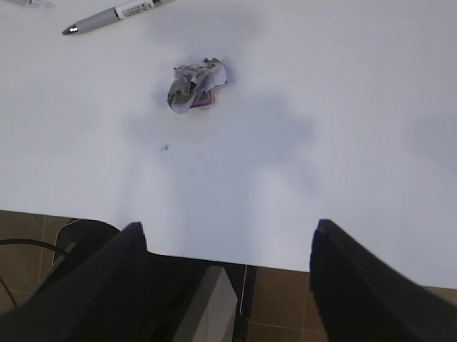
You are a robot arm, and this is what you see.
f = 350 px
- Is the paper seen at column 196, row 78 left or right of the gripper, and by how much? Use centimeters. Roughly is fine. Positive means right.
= -2
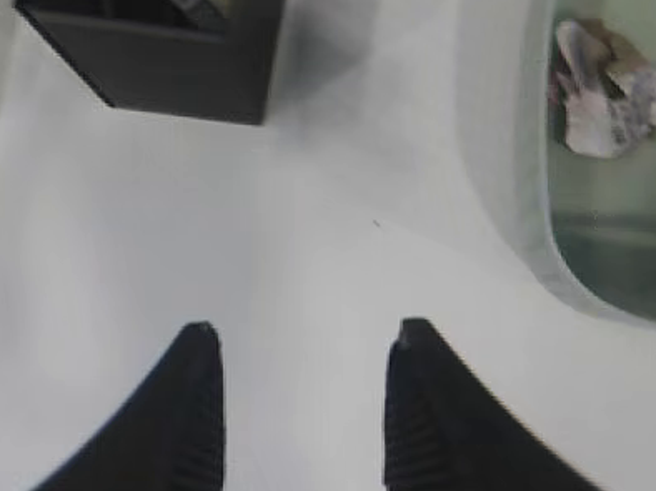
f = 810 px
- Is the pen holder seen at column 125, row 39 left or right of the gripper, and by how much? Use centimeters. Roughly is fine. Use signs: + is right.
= -5
